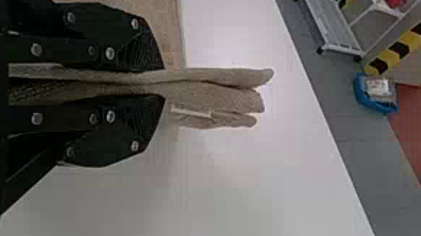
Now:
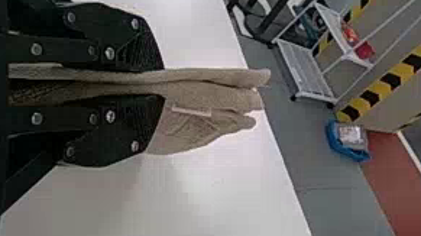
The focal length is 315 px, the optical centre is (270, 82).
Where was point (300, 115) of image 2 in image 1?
[326, 68]
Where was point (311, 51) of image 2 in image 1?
[338, 3]
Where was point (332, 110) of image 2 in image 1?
[359, 63]
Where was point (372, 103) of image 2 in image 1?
[402, 55]
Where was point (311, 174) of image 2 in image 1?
[338, 126]
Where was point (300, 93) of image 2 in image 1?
[326, 46]
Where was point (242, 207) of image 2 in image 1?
[278, 145]
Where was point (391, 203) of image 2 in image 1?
[417, 155]
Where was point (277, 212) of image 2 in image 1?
[312, 150]
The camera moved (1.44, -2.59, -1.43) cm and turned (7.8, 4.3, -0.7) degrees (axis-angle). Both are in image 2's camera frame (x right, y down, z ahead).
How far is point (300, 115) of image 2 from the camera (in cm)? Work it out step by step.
Match in image 1: (326, 68)
Lens distortion: small
With the camera's turn undone = (326, 68) rotated by (-7.8, -4.3, 0.7) degrees = (302, 111)
Parallax in y = 111 - 115 = -4 px, too small to triangulate
Estimated depth ≈ 210.5 cm
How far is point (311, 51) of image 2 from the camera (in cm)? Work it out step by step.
Match in image 1: (338, 3)
Lens distortion: small
With the camera's turn undone = (338, 3) rotated by (-7.8, -4.3, 0.7) degrees = (313, 49)
Parallax in x = 313 - 311 = 2 px, too small to triangulate
Estimated depth ≈ 268.9 cm
